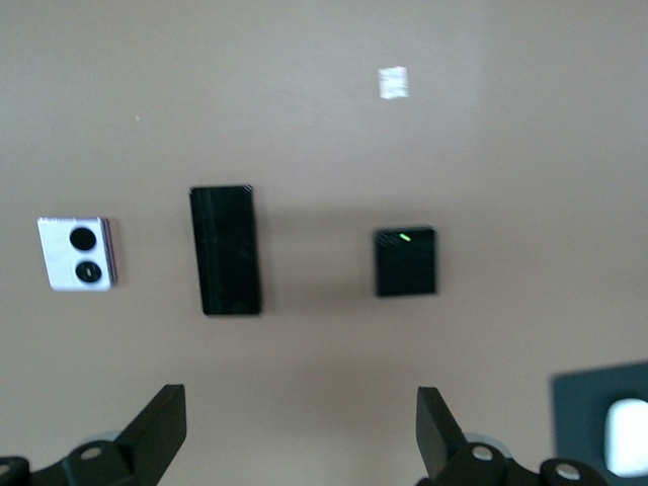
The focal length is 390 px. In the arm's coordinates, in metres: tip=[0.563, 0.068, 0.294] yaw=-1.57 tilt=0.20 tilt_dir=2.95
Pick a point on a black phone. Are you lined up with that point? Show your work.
Black phone: pixel (221, 210)
Going straight down, the gripper lands at: (327, 227)
Gap right in the image ≈ -0.120 m
Gap up in the image ≈ 0.025 m
Image right, in the arm's axes = (cos(yaw), sin(yaw)) = (cos(-1.57), sin(-1.57)) = (0.001, -1.000)
Image up, in the arm's axes = (-sin(yaw), cos(yaw)) = (1.000, 0.001)
Move = gap right × image right + gap up × image up = -0.120 × (0.001, -1.000) + 0.025 × (1.000, 0.001) = (0.025, 0.120) m
Goal = tip + move = (0.563, 0.068) + (0.025, 0.120) = (0.588, 0.188) m
Length of the move = √(0.025² + 0.120²) = 0.123 m
Lined up (within 0.02 m)? 0.123 ≥ 0.02, so no
